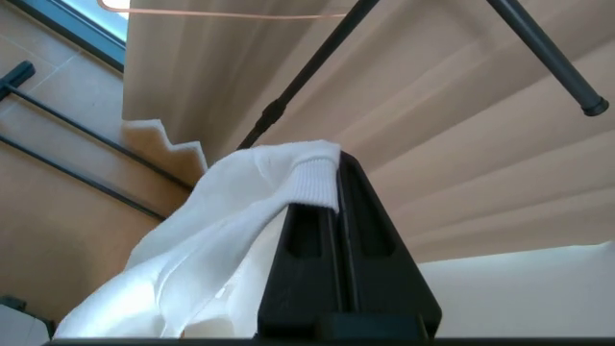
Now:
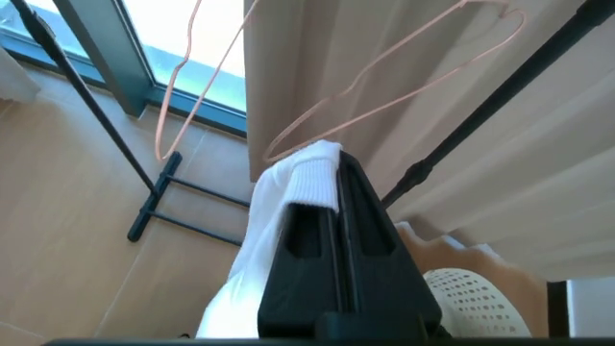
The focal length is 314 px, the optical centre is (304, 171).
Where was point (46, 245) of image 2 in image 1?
out of view
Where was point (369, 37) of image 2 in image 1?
out of view
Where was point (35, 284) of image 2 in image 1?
out of view
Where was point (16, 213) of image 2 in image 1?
out of view
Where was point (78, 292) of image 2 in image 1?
out of view
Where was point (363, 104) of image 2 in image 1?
[249, 55]
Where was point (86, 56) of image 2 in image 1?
out of view
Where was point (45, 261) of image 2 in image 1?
out of view
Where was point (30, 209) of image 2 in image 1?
out of view
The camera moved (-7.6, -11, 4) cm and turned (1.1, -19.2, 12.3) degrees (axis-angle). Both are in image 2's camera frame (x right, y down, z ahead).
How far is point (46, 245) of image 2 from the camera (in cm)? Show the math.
Match in image 1: out of view, so can't triangulate
Estimated depth ≈ 118.3 cm
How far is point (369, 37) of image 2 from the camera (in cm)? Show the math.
Match in image 1: out of view, so can't triangulate
Estimated depth ≈ 61.2 cm
